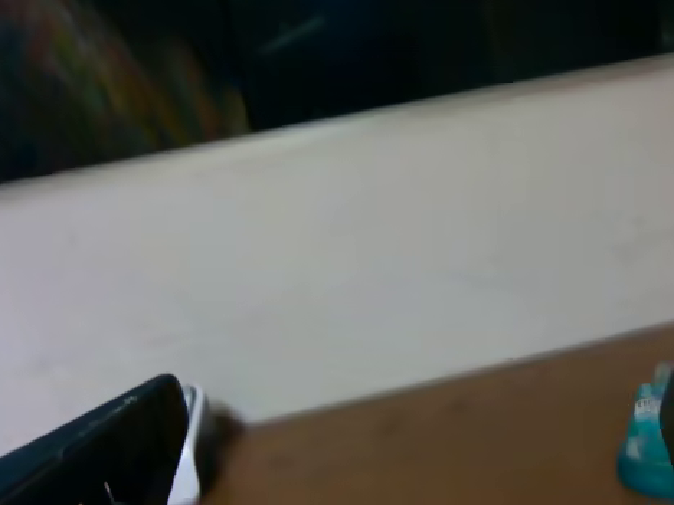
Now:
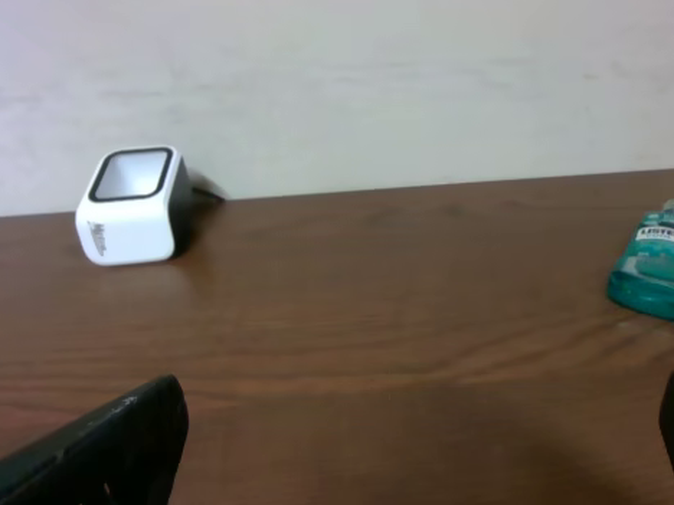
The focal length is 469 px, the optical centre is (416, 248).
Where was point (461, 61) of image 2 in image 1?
[444, 269]
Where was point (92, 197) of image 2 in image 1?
hidden
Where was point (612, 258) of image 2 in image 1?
[618, 438]
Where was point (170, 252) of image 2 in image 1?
[196, 497]
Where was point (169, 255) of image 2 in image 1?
[195, 500]
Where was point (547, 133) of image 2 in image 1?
[535, 314]
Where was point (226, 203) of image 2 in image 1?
[247, 428]
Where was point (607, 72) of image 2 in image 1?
[573, 255]
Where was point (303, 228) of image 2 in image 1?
[320, 446]
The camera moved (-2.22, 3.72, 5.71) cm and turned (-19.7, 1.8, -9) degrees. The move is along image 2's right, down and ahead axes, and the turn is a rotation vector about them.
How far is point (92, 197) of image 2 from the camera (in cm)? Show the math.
Same point in image 1: hidden, so can't triangulate
Depth ≈ 44.6 cm
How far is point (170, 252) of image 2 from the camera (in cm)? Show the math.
Same point in image 1: (196, 497)
Lens distortion: small
With the camera's turn undone = (196, 497) rotated by (19.7, -1.8, 9) degrees = (179, 285)
Disparity in y = 285 - 252 = 33 px
Pixels from centre = 285 - 248 = 37 px
Depth = (focal length × move down - pixels from centre × move ahead) / disparity = (469 × 3.72 - 37 × 5.71) / 33 = (1744.68 - 211.27) / 33 = 1533.41 / 33 = 46.5 cm
